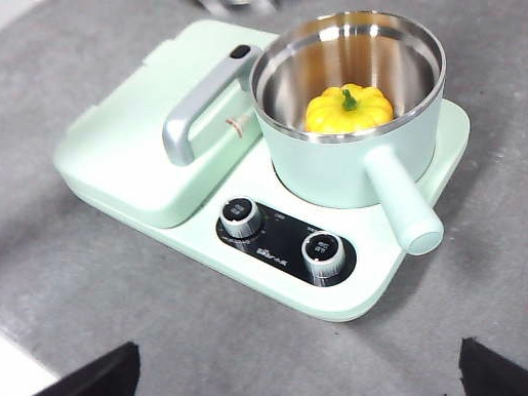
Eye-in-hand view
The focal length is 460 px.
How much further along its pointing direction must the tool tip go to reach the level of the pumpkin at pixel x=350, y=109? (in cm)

About 28.8 centimeters.

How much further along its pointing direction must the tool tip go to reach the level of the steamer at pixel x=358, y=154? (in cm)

About 24.3 centimeters.

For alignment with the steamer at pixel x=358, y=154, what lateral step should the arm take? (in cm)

4.4 centimeters right.

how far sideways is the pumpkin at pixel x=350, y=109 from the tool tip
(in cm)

4.1 centimeters right.

